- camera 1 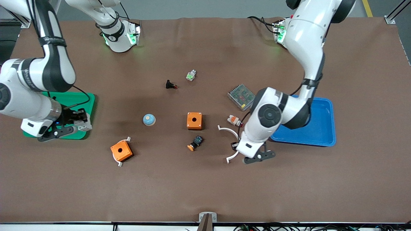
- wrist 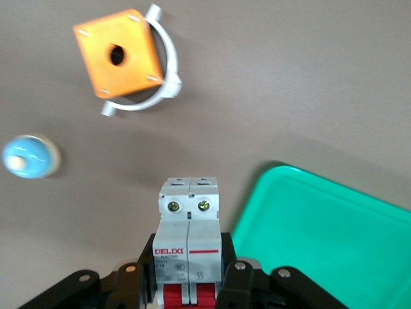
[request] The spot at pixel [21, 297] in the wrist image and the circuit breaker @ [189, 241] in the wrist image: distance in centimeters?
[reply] 48.6 cm.
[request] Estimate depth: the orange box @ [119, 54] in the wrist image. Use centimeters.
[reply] 27.2 cm.
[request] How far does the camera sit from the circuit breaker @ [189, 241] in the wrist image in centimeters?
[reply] 12.9 cm.
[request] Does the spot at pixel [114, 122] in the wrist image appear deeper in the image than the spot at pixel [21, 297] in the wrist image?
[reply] No.
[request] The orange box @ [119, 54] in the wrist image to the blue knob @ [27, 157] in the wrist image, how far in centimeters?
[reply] 19.3 cm.
